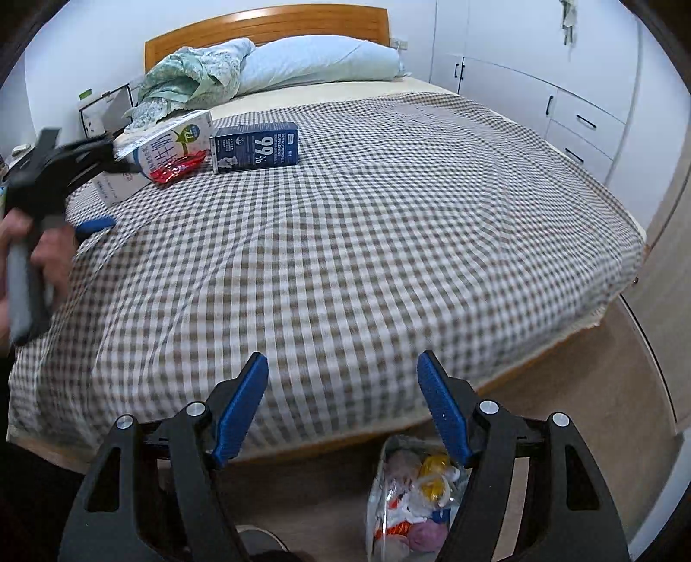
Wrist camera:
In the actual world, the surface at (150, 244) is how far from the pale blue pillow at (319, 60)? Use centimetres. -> 118.9 cm
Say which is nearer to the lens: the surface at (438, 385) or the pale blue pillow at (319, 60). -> the surface at (438, 385)
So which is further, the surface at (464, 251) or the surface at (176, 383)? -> the surface at (464, 251)
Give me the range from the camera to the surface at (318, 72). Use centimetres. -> 91.3 cm
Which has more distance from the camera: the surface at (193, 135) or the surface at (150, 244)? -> the surface at (193, 135)
